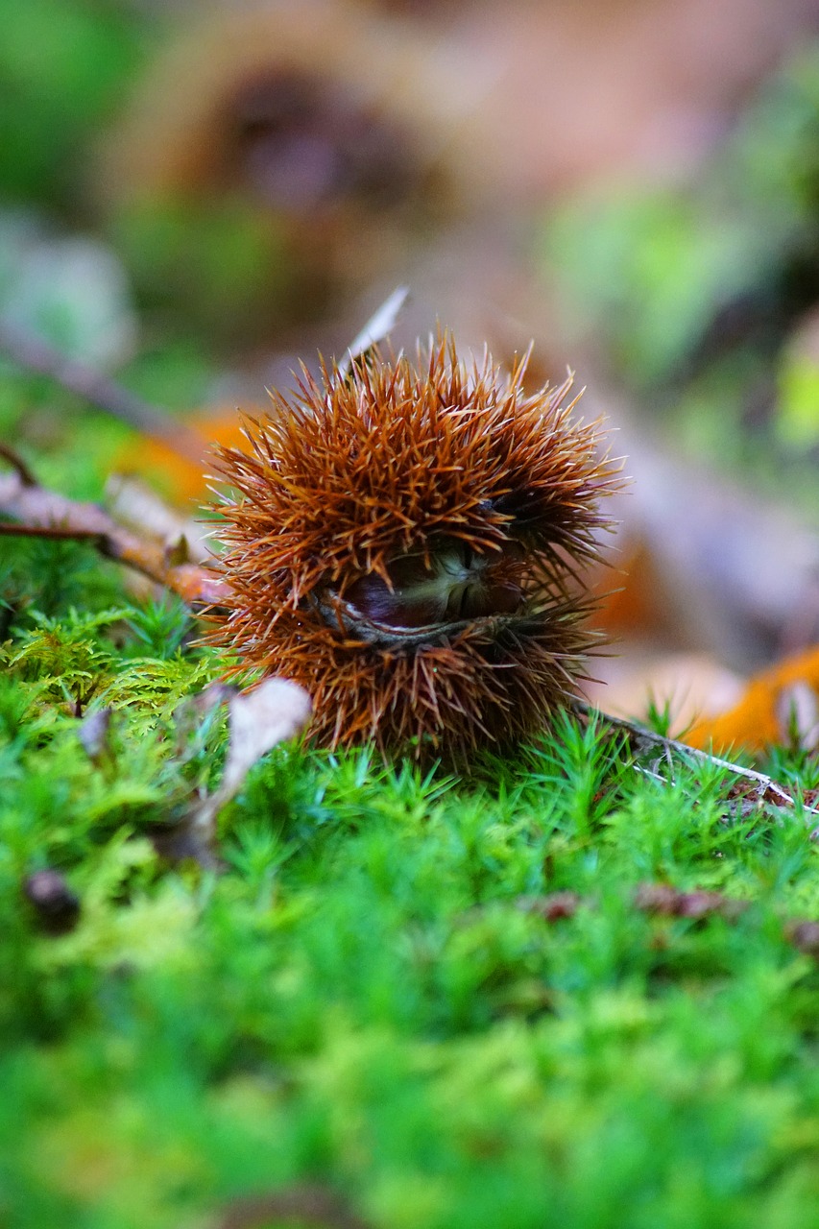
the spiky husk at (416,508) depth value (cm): 23.3
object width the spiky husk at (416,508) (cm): 6.1
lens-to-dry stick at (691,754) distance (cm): 24.5
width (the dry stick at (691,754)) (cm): 0.2
